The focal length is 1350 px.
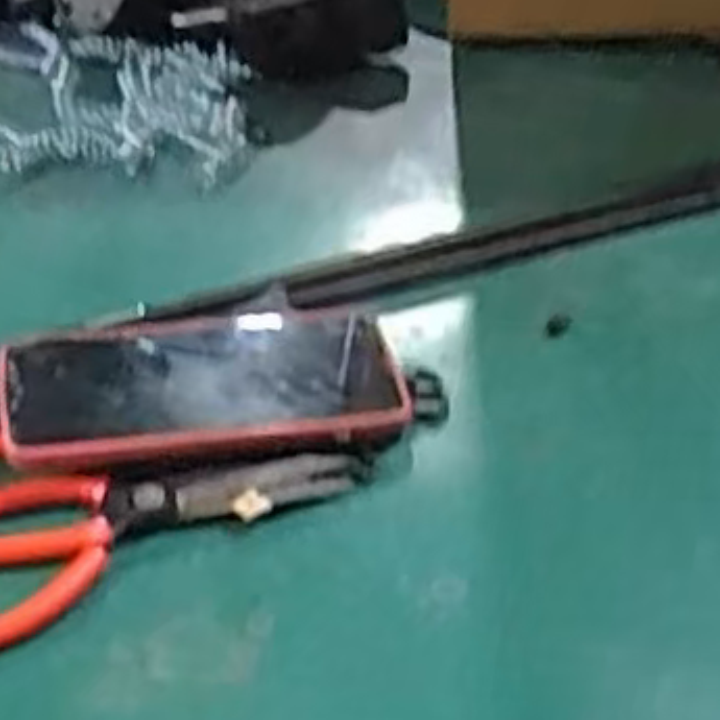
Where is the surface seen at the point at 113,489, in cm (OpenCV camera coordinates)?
(-9.5, 5.0, 52.1)

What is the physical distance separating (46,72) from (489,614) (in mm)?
506

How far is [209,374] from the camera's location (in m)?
0.551

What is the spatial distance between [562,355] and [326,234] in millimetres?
150

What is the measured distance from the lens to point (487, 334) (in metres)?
0.597

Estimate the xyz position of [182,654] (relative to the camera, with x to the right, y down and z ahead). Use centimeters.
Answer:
(-6.2, 10.3, 46.8)

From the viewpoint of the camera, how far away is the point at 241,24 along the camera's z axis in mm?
807

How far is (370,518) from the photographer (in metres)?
0.521

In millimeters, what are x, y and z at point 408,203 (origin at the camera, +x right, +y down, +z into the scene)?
(24, -79, 691)

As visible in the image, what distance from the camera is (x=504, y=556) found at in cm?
50.3

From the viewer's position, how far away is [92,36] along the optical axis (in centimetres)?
83.3

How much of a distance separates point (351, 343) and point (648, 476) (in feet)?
0.457

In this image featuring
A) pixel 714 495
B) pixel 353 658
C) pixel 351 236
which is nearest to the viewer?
pixel 353 658

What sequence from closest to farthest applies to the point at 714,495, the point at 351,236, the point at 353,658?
the point at 353,658 < the point at 714,495 < the point at 351,236

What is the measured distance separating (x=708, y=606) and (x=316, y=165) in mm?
342

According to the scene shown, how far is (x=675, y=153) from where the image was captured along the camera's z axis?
71.0 cm

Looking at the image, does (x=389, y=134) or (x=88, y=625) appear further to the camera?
(x=389, y=134)

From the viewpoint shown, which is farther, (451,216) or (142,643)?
(451,216)

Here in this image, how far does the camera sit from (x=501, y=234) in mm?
639

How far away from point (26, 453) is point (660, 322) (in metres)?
0.277

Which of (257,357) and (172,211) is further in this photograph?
(172,211)

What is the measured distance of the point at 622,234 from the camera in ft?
2.110

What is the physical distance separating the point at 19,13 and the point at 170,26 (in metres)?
0.121
